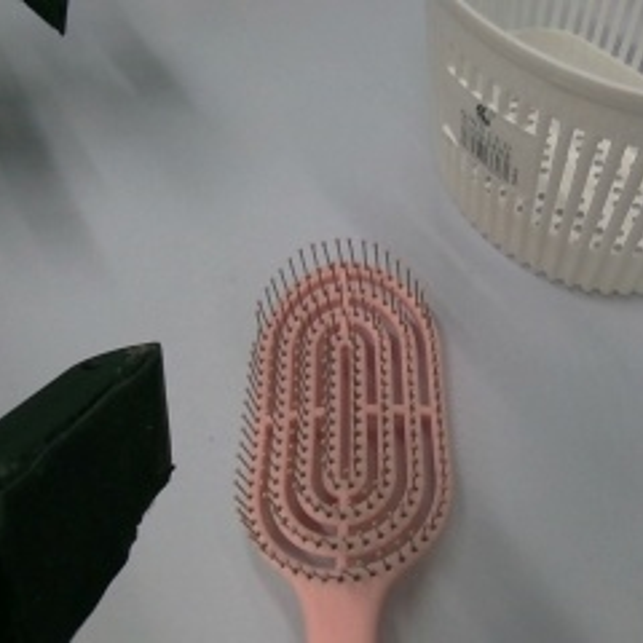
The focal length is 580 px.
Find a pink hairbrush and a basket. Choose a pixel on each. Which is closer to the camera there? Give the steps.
Pink hairbrush: pixel (344, 486), depth ≈ 19.1 cm
Basket: pixel (638, 116), depth ≈ 16.1 cm
Comparison: 16.1 < 19.1
Answer: basket
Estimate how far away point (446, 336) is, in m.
0.24
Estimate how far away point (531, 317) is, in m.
0.24
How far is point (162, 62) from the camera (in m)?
0.35
